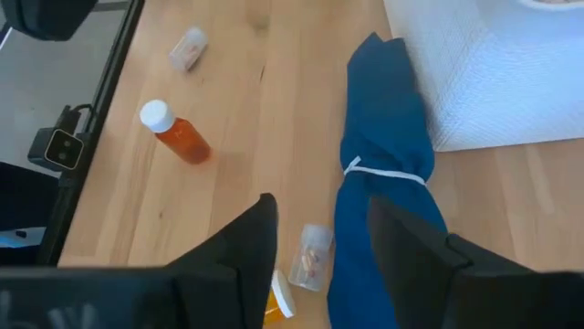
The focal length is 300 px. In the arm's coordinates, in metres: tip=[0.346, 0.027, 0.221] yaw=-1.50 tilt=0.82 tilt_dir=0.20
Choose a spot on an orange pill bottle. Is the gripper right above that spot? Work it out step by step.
Orange pill bottle: at (177, 133)
Where the gripper would land: (329, 271)
Offset right in the image ≈ -0.151 m
Offset up in the image ≈ 0.130 m
Image right, in the arm's axes = (cos(yaw), sin(yaw)) = (cos(-1.50), sin(-1.50)) = (0.071, -0.997)
Image up, in the arm's axes = (-sin(yaw), cos(yaw)) = (0.997, 0.071)
Move = offset right × image right + offset up × image up = -0.151 × (0.071, -0.997) + 0.130 × (0.997, 0.071) = (0.119, 0.160) m
Goal = tip + move = (0.346, 0.027) + (0.119, 0.160) = (0.465, 0.187) m
Length of the move = √(0.119² + 0.160²) = 0.199 m
Lined up (within 0.02 m)? 0.199 ≥ 0.02, so no
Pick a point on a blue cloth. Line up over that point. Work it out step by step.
Blue cloth: at (386, 137)
Where the gripper would land: (329, 271)
Offset right in the image ≈ 0.058 m
Offset up in the image ≈ 0.104 m
Image right, in the arm's axes = (cos(yaw), sin(yaw)) = (cos(-1.50), sin(-1.50)) = (0.071, -0.997)
Image up, in the arm's axes = (-sin(yaw), cos(yaw)) = (0.997, 0.071)
Move = offset right × image right + offset up × image up = 0.058 × (0.071, -0.997) + 0.104 × (0.997, 0.071) = (0.108, -0.050) m
Goal = tip + move = (0.346, 0.027) + (0.108, -0.050) = (0.454, -0.023) m
Length of the move = √(0.108² + (-0.050)²) = 0.119 m
Lined up before the move (within 0.02 m)? 0.119 ≥ 0.02, so no
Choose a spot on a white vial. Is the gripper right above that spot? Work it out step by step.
White vial: at (189, 48)
Where the gripper would land: (329, 271)
Offset right in the image ≈ -0.189 m
Offset up in the image ≈ 0.305 m
Image right, in the arm's axes = (cos(yaw), sin(yaw)) = (cos(-1.50), sin(-1.50)) = (0.071, -0.997)
Image up, in the arm's axes = (-sin(yaw), cos(yaw)) = (0.997, 0.071)
Move = offset right × image right + offset up × image up = -0.189 × (0.071, -0.997) + 0.305 × (0.997, 0.071) = (0.291, 0.210) m
Goal = tip + move = (0.346, 0.027) + (0.291, 0.210) = (0.637, 0.237) m
Length of the move = √(0.291² + 0.210²) = 0.359 m
Lined up (within 0.02 m)? 0.359 ≥ 0.02, so no
